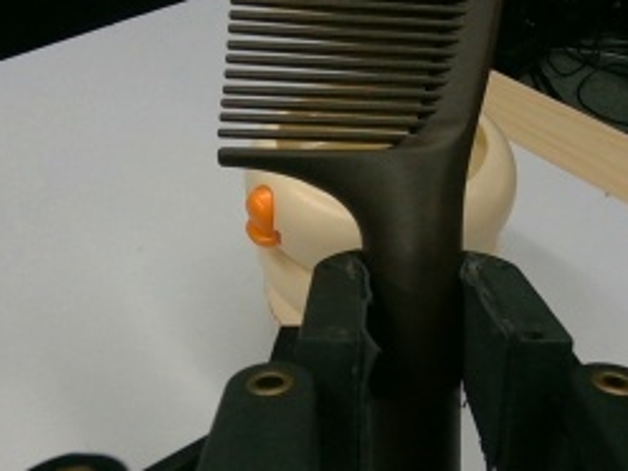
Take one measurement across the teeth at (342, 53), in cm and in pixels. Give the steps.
Actual size ≈ 4.1 cm
Opposite edges: (229, 53), (452, 53)
Size in the image = 452 - 229 = 223 px
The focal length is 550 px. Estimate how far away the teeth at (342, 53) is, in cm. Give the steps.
Depth = focal length · actual size / size in the image = 550 · 4.1 / 223 = 10.1 cm
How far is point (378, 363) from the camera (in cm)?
9.5
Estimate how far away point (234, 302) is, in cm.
27.6
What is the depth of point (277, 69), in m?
0.097
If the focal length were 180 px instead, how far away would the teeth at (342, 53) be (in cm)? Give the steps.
Depth = focal length · actual size / size in the image = 180 · 4.1 / 223 = 3.3 cm
